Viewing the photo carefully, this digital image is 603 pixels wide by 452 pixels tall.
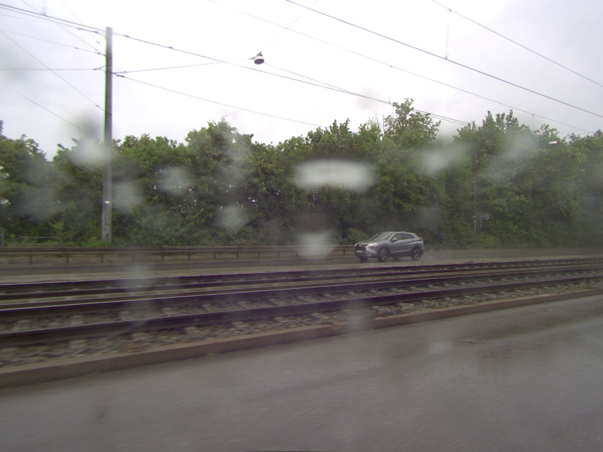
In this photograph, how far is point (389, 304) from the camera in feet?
23.6

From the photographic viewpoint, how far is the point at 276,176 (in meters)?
26.6

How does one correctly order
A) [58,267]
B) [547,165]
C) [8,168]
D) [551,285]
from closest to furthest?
1. [551,285]
2. [58,267]
3. [8,168]
4. [547,165]

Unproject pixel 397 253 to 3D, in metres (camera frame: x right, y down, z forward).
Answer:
(5.41, 1.50, 21.10)

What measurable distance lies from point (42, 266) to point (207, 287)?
35.4ft

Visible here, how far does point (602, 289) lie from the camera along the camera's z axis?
9.74 m

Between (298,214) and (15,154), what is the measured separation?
1736 cm

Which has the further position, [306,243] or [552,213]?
[552,213]

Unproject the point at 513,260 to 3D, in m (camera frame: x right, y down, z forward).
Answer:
(10.08, 1.60, 17.95)

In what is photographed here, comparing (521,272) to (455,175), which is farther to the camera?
(455,175)

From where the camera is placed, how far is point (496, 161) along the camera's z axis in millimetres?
51811

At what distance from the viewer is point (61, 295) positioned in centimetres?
696

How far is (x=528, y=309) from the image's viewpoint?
7.42 meters

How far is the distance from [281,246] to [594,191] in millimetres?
52929

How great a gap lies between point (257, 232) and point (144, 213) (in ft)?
24.2

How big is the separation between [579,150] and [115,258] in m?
59.6

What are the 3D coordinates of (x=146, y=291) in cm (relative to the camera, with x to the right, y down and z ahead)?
(-325, 131, 768)

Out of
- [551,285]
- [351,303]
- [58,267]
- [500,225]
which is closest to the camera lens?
[351,303]

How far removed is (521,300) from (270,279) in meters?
6.15

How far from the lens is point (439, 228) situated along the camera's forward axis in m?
38.0

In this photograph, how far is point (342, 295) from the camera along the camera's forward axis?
27.0 ft

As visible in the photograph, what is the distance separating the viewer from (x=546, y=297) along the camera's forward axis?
8.30m

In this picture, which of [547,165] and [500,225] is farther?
[547,165]
